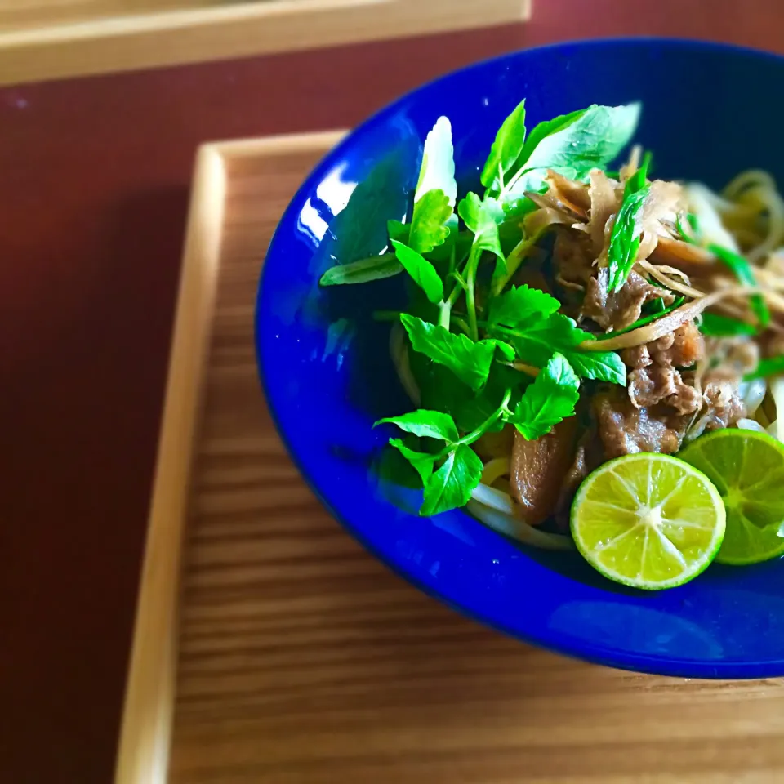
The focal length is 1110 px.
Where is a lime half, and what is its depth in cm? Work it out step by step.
Pixel: (648, 521)
Opposite edges: (572, 513), (723, 529)
Apparent size = √((723 - 572)² + (529 - 513)²) = 152 px
Actual size ≈ 3.8 cm
Depth = focal length · actual size / apparent size = 1110 · 3.8 / 152 = 27.8 cm
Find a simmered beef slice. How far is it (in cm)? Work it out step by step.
Pixel: (541, 469)
Opposite edges: (523, 520), (564, 419)
Apparent size = √((564 - 523)² + (520 - 419)²) = 109 px
Actual size ≈ 2.9 cm
Depth = focal length · actual size / apparent size = 1110 · 2.9 / 109 = 29.5 cm
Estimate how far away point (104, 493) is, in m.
0.358
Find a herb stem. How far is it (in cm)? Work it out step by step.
Pixel: (470, 292)
Opposite edges: (472, 247), (472, 340)
Apparent size = 340 - 247 = 93 px
Actual size ≈ 2.4 cm
Depth = focal length · actual size / apparent size = 1110 · 2.4 / 93 = 28.6 cm
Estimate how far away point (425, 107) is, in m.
0.319
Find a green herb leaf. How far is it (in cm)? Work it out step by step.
Pixel: (569, 148)
Opposite edges: (491, 192), (638, 109)
Apparent size = √((638 - 491)² + (192 - 109)²) = 169 px
Actual size ≈ 4.6 cm
Depth = focal length · actual size / apparent size = 1110 · 4.6 / 169 = 30.2 cm
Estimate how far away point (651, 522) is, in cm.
27.3
